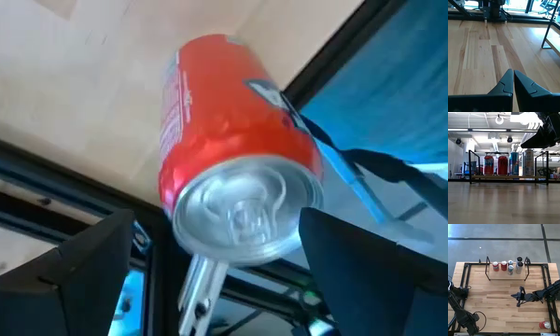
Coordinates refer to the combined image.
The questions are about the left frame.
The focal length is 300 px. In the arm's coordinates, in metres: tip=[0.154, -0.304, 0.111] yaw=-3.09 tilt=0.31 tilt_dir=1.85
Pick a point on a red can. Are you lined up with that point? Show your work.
Red can: pixel (236, 140)
Going straight down, the gripper lands at: (216, 208)
Error right in the picture ≈ 0.006 m
Error up in the picture ≈ 0.027 m
Picture right, in the arm's axes = (cos(yaw), sin(yaw)) = (cos(-3.09), sin(-3.09)) = (-0.999, -0.052)
Picture up, in the arm's axes = (-sin(yaw), cos(yaw)) = (0.052, -0.999)
Move = error right × picture right + error up × picture up = 0.006 × (-0.999, -0.052) + 0.027 × (0.052, -0.999) = (-0.005, -0.027) m
Target = tip + move = (0.154, -0.304) + (-0.005, -0.027) = (0.149, -0.331) m
Distance to move = √((-0.005)² + (-0.027)²) = 0.027 m
Lined up (within 0.02 m)? 0.027 ≥ 0.02, so no
